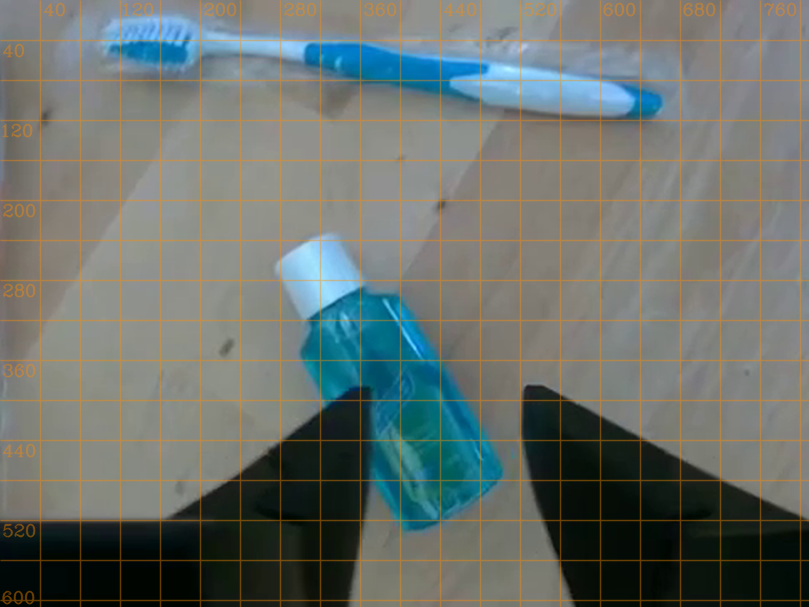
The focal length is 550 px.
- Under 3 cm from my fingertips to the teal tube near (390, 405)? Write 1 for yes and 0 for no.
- 0
